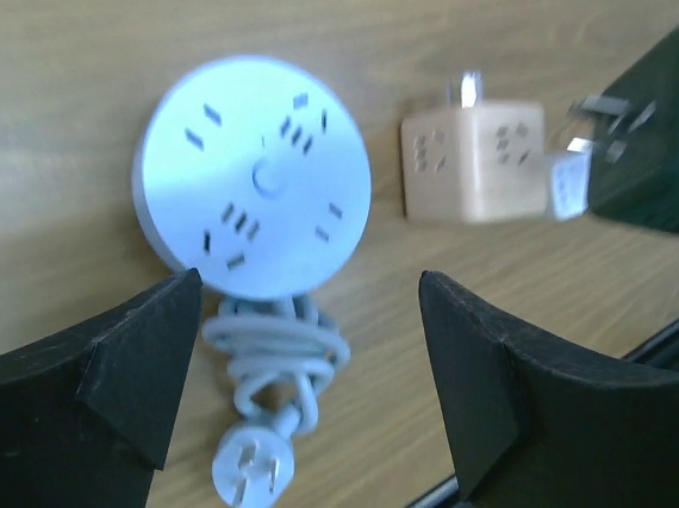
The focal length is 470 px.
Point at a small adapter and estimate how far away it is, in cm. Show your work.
Position in the image: (472, 151)
Endpoints: (401, 151), (543, 144)
Size in pixels = √((543 − 401)² + (151 − 144)²) = 142 px
Physical size ≈ 7.2 cm
Depth = focal length × physical size ÷ size in pixels = 470 × 7.2 ÷ 142 = 23.8 cm
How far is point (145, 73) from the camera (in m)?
0.20
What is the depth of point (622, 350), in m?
0.38
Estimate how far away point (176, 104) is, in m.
0.18
